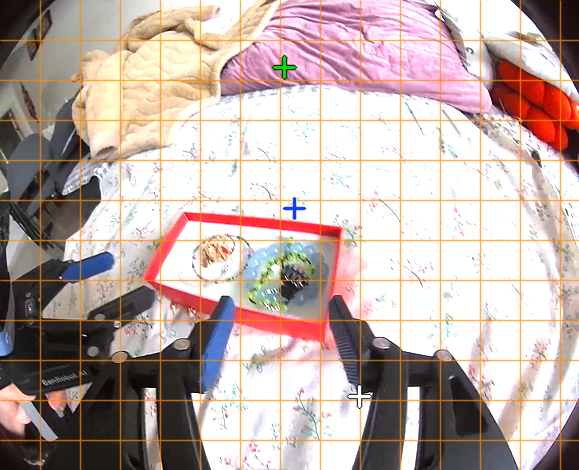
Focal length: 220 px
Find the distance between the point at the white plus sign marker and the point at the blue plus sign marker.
0.228 m
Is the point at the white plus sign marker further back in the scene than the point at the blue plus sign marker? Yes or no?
No
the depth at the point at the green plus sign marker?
0.460 m
